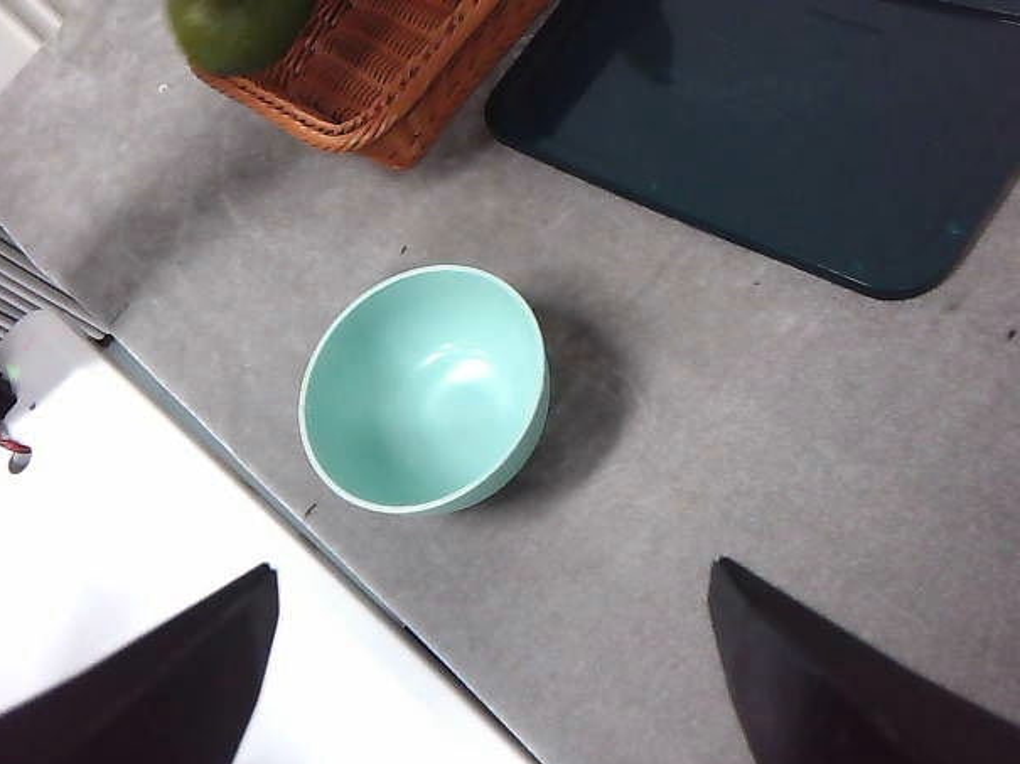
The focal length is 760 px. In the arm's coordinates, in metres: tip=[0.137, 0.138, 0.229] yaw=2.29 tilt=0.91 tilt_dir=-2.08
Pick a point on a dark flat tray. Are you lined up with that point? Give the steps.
Dark flat tray: pixel (786, 127)
Where the gripper would land, going straight down: (702, 705)
Gap right in the picture ≈ 0.072 m
Gap up in the picture ≈ 0.263 m
Picture right, in the arm's axes = (cos(yaw), sin(yaw)) = (cos(2.29), sin(2.29)) = (-0.659, 0.752)
Picture up, in the arm's axes = (-sin(yaw), cos(yaw)) = (-0.752, -0.659)
Move = gap right * picture right + gap up * picture up = 0.072 * (-0.659, 0.752) + 0.263 * (-0.752, -0.659) = (-0.245, -0.119) m
Goal = tip + move = (0.137, 0.138) + (-0.245, -0.119) = (-0.108, 0.019) m
Length of the move = sqrt((-0.245)^2 + (-0.119)^2) = 0.272 m
Lined up (within 0.02 m)? 0.272 >= 0.02, so no
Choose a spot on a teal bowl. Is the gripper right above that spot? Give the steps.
Teal bowl: pixel (425, 390)
Where the gripper would land, going straight down: (702, 705)
Gap right in the picture ≈ -0.121 m
Gap up in the picture ≈ 0.152 m
Picture right, in the arm's axes = (cos(yaw), sin(yaw)) = (cos(2.29), sin(2.29)) = (-0.659, 0.752)
Picture up, in the arm's axes = (-sin(yaw), cos(yaw)) = (-0.752, -0.659)
Move = gap right * picture right + gap up * picture up = -0.121 * (-0.659, 0.752) + 0.152 * (-0.752, -0.659) = (-0.035, -0.191) m
Goal = tip + move = (0.137, 0.138) + (-0.035, -0.191) = (0.102, -0.053) m
Length of the move = sqrt((-0.035)^2 + (-0.191)^2) = 0.194 m
Lined up (within 0.02 m)? 0.194 >= 0.02, so no
